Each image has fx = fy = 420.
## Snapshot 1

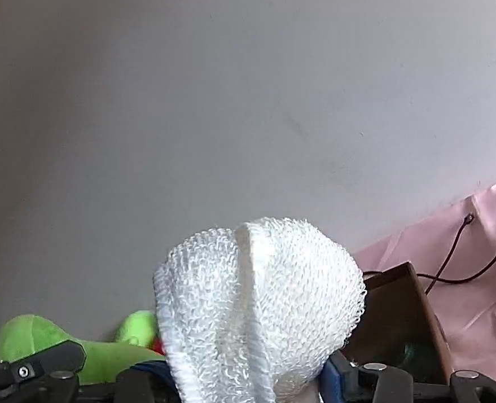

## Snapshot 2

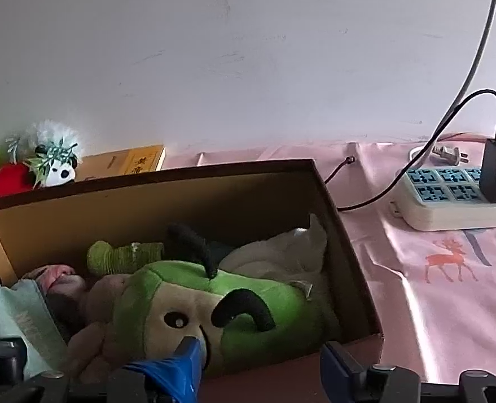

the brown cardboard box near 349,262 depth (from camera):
0.249 meters
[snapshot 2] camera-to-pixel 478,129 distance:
0.598 meters
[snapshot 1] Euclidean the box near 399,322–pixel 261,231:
0.290 meters
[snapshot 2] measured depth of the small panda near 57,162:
0.542 meters
